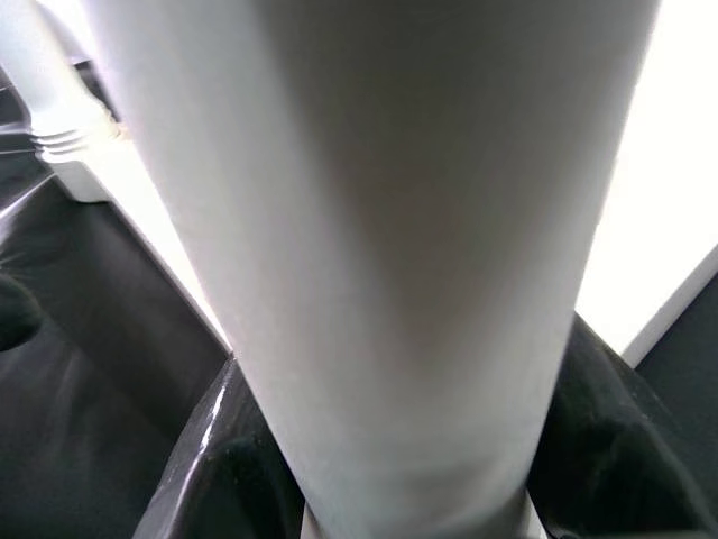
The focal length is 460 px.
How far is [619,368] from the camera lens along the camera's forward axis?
2.44 inches

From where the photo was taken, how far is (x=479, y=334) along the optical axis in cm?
5.3

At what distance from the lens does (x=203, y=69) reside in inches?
1.55

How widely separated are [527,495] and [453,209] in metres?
0.045

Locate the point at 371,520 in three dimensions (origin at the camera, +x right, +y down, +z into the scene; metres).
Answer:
(0.002, 0.034, 0.060)

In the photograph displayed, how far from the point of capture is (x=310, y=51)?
0.120ft

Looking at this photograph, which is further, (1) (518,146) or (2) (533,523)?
(2) (533,523)

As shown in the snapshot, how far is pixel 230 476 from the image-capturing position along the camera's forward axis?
0.057 m

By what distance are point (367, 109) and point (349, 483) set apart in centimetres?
4.5

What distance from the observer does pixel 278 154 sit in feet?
0.138

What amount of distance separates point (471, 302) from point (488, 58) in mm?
25

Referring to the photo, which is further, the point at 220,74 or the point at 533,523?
the point at 533,523

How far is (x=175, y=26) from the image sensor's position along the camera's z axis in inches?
1.45

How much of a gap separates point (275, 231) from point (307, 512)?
0.044m

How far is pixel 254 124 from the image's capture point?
0.041 meters

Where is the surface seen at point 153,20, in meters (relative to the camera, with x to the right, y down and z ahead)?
(-0.017, -0.020, 0.037)

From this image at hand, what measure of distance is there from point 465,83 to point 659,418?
0.161 feet

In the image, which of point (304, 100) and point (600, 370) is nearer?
point (304, 100)

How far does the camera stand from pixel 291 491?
0.063 metres

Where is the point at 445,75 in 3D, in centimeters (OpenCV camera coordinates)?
(0.7, -1.6, 3.8)
